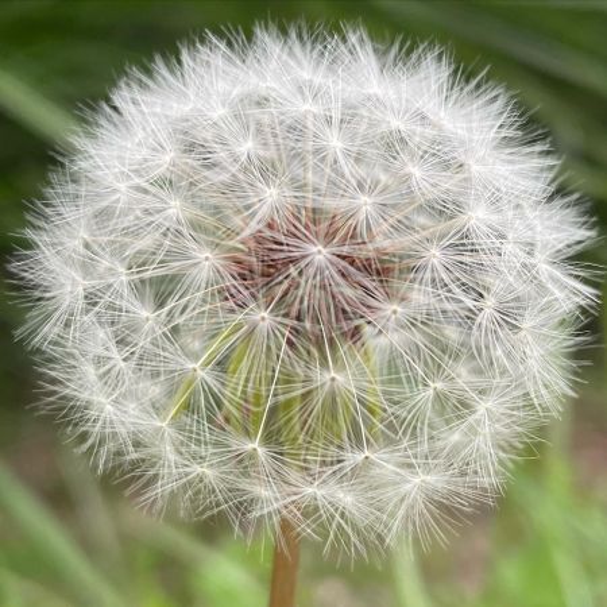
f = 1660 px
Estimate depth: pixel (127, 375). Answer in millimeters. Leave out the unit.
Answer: 133
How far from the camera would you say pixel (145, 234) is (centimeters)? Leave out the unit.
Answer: 13.7
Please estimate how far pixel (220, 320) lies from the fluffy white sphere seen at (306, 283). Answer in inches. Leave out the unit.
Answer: 0.3
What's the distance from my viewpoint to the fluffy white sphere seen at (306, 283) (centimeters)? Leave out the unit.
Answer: 12.6
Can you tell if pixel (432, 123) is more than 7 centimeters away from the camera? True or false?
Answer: true
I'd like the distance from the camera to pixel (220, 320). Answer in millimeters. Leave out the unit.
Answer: 130
